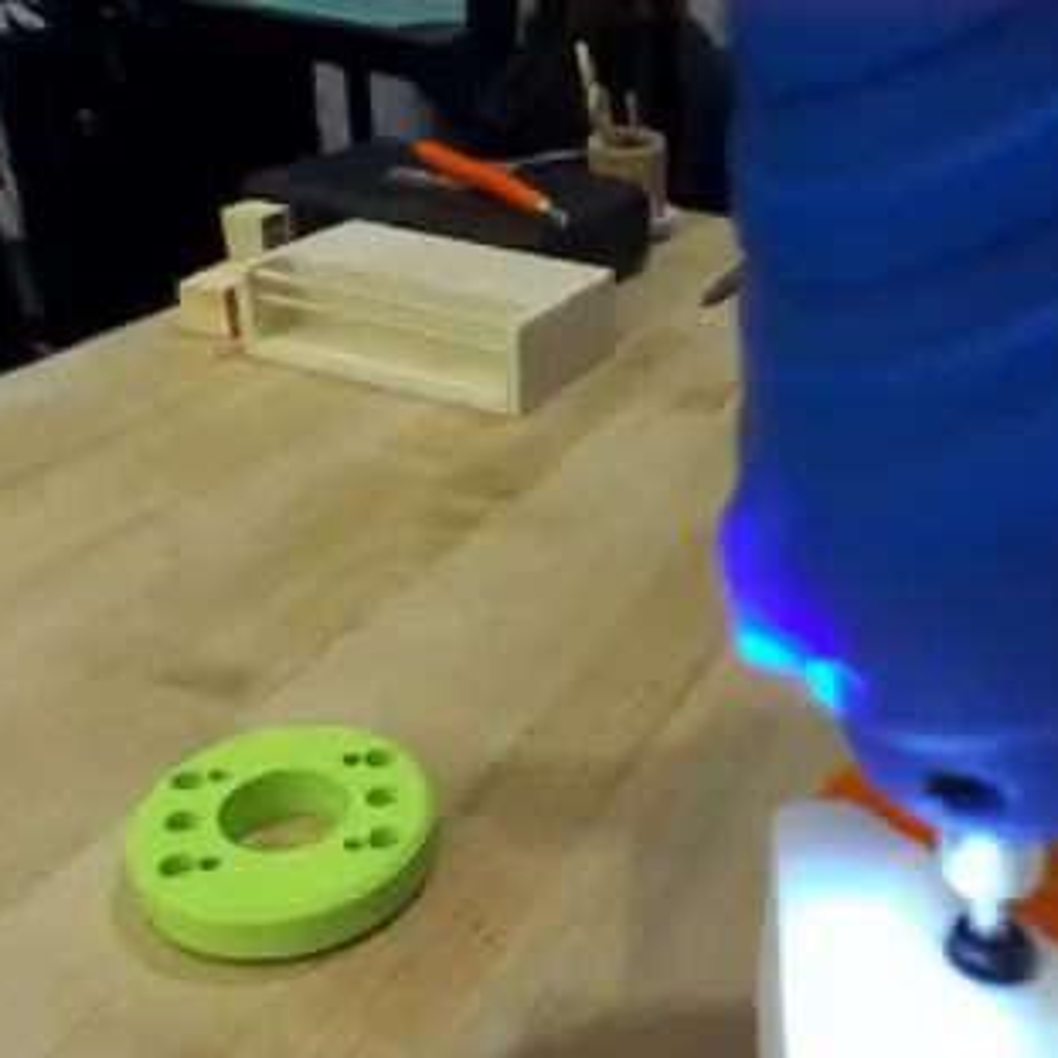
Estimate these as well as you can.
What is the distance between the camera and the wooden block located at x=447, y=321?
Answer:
about 67.4 cm
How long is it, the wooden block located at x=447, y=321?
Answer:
about 21.2 cm
